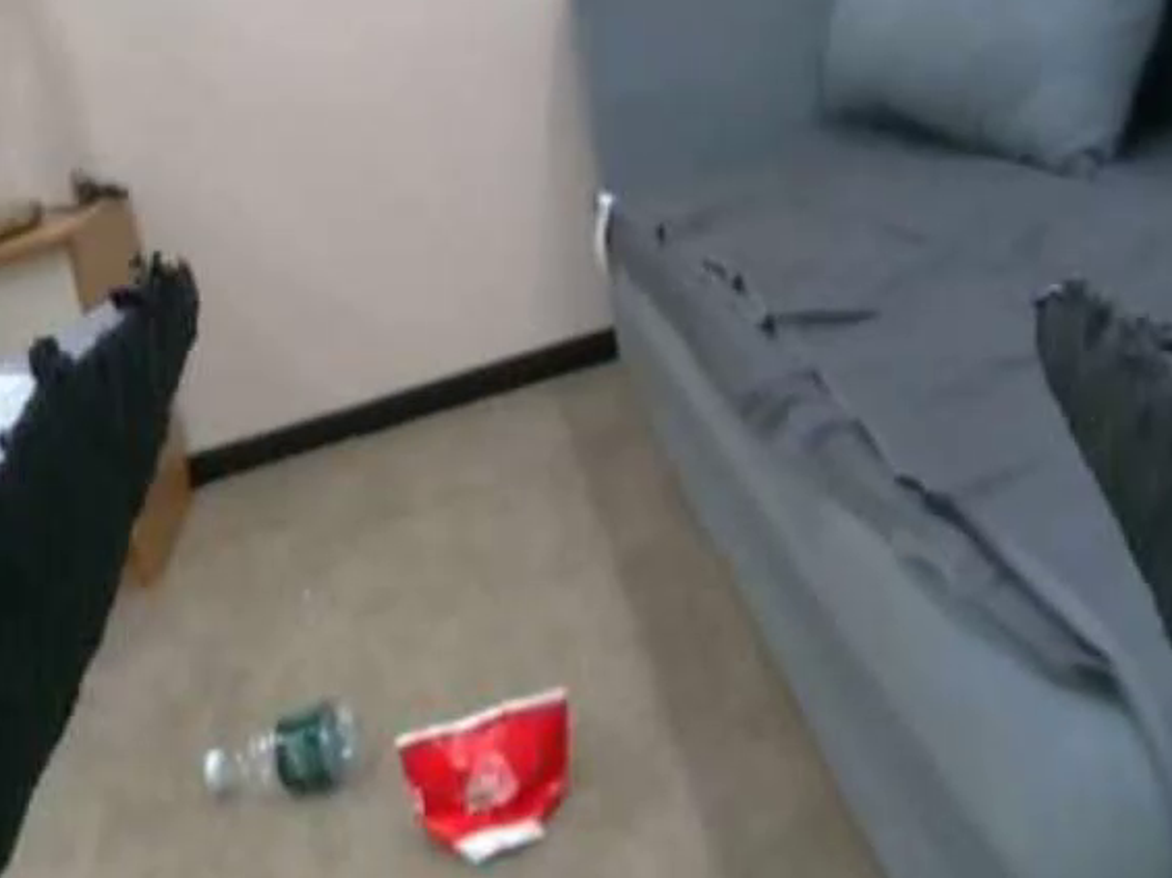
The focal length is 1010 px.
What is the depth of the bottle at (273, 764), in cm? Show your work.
Physical size: about 16.8 cm
Edges: (209, 789), (355, 734)
Size in pixels = sqrt((355 - 209)^2 + (789 - 734)^2) = 156 px
Depth = focal length * physical size / size in pixels = 1010 * 16.8 / 156 = 108.8 cm
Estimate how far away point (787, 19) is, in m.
1.693
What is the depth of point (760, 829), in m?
0.893
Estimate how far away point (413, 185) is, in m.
1.852
